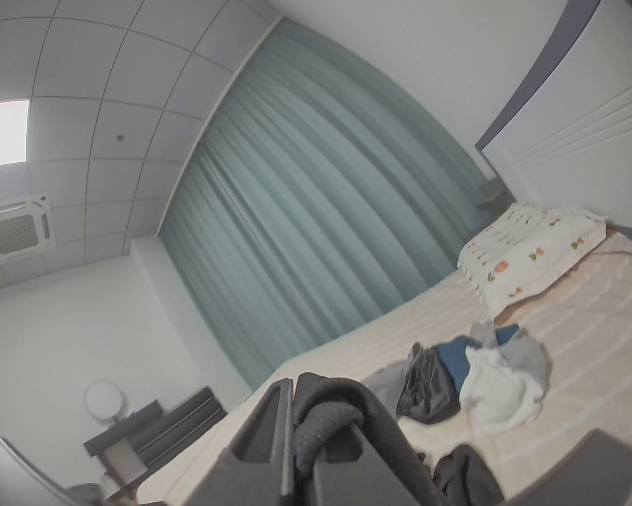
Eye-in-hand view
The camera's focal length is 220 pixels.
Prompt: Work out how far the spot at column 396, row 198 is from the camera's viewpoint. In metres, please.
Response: 1.429 metres.

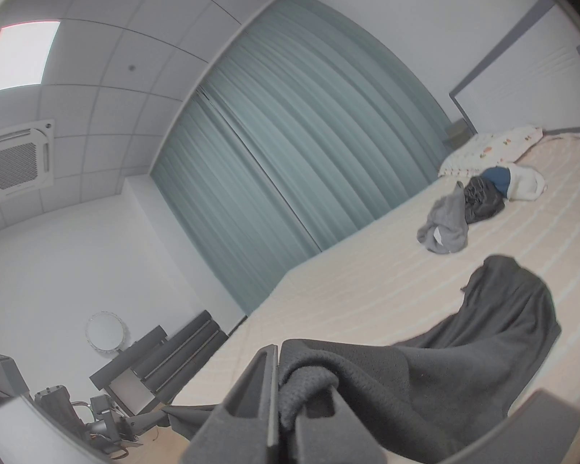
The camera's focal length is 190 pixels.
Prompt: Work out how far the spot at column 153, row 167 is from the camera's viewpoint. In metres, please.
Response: 2.569 metres.

